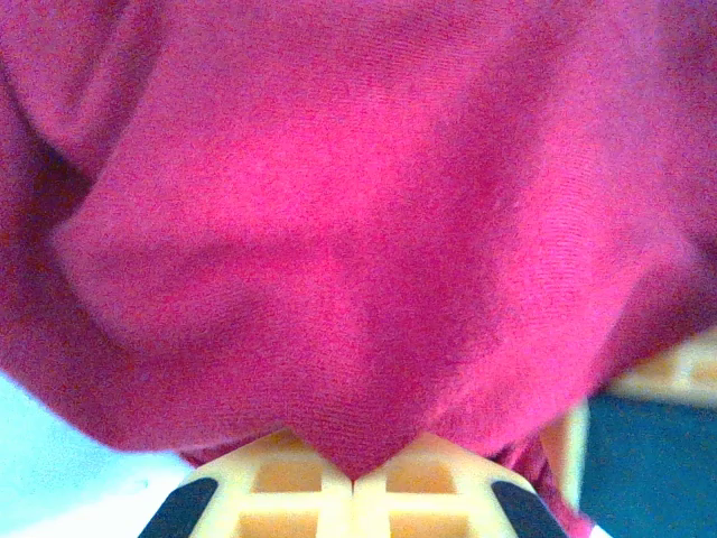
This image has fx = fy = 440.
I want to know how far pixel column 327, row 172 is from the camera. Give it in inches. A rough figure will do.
Its depth is about 3 inches.
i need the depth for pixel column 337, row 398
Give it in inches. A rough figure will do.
I'd estimate 3 inches.
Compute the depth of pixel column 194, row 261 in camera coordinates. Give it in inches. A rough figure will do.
Maybe 3 inches.
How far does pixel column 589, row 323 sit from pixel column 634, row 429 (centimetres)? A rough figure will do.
About 2 centimetres.
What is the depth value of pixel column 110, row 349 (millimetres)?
Somewhere near 89 millimetres.
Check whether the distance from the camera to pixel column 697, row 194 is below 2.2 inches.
No.
